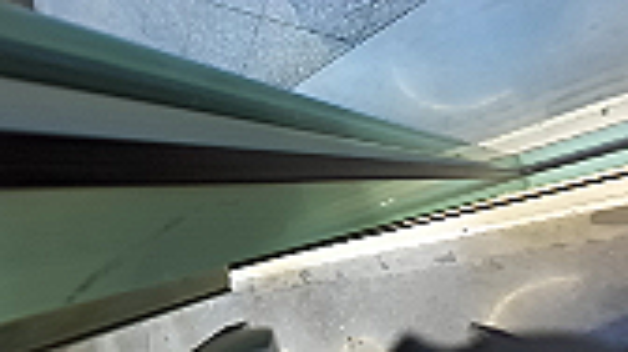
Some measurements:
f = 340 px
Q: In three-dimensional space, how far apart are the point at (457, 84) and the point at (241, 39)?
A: 0.735 meters
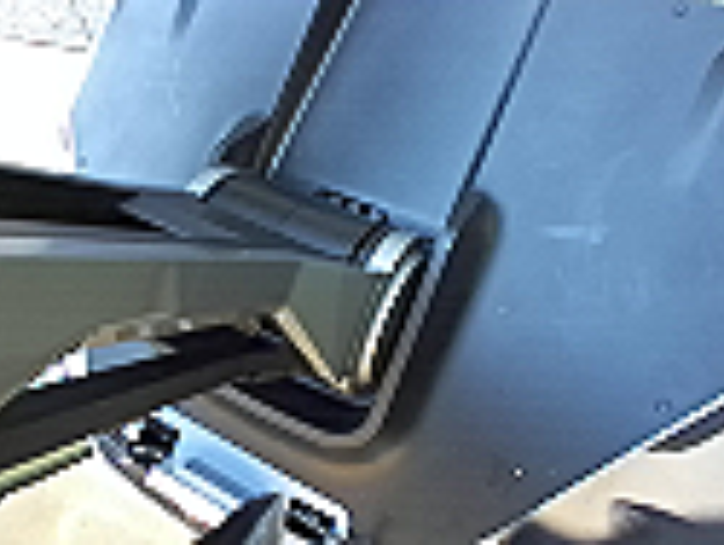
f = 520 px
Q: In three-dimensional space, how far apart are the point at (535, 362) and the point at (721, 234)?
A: 0.151 meters
